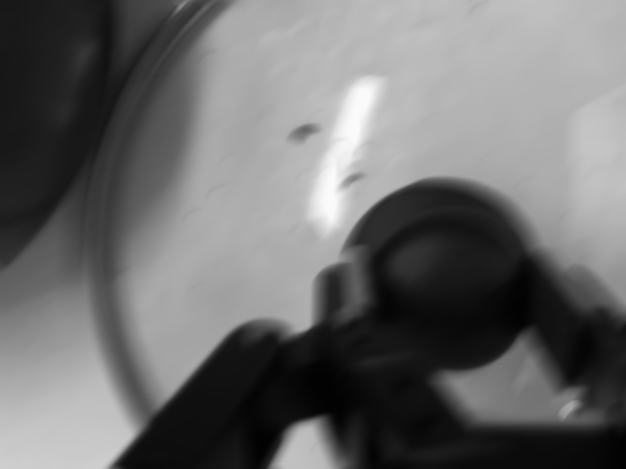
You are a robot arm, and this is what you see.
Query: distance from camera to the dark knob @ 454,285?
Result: 14.8 cm
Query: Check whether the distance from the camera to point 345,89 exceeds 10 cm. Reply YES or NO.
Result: YES
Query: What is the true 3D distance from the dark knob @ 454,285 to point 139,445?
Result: 8.8 cm
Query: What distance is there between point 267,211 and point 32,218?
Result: 7.7 cm
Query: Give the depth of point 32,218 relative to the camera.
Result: 18.5 cm
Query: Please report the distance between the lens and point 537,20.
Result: 19.3 cm
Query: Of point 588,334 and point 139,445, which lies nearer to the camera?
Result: point 139,445
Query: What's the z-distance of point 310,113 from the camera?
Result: 20.9 cm
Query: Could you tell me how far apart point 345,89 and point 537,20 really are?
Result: 7.0 cm
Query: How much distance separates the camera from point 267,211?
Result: 21.6 cm
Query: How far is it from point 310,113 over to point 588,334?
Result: 12.3 cm
